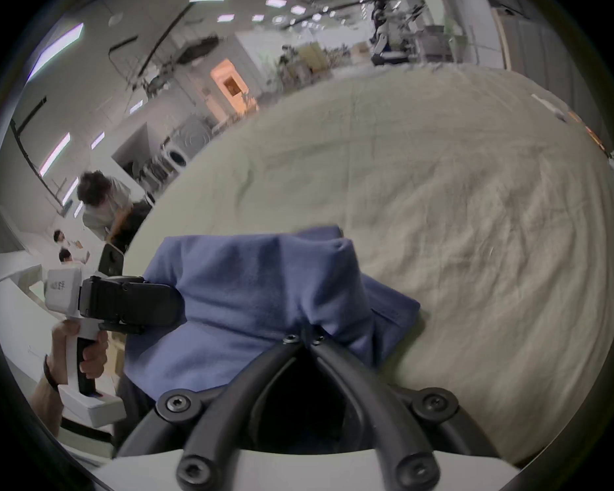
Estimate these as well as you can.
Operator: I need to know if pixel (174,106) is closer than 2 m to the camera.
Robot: No.
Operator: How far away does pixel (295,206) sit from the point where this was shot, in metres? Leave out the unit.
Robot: 0.216
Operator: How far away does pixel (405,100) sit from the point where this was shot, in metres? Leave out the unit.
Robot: 0.264
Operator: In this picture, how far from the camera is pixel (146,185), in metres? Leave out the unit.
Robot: 5.131
